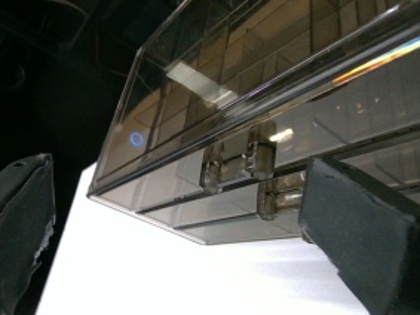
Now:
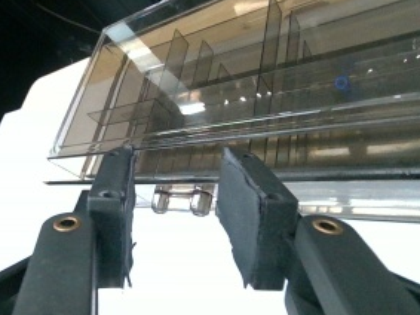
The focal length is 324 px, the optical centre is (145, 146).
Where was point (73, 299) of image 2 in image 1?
on the gripper
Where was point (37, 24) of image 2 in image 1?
[113, 88]
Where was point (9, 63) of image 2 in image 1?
[93, 128]
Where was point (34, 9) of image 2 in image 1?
[108, 76]
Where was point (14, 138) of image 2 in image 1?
hidden
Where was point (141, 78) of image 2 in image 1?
[187, 90]
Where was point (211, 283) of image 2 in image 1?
out of view
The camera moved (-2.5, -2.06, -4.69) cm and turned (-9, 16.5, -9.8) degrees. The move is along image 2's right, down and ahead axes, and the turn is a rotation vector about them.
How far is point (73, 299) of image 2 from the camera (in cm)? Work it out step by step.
In image 1: it moves with the camera, so can't triangulate
Depth by eye ≈ 5.0 cm
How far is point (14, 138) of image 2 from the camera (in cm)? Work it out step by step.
In image 1: hidden, so can't triangulate
Depth by eye ≈ 56.8 cm
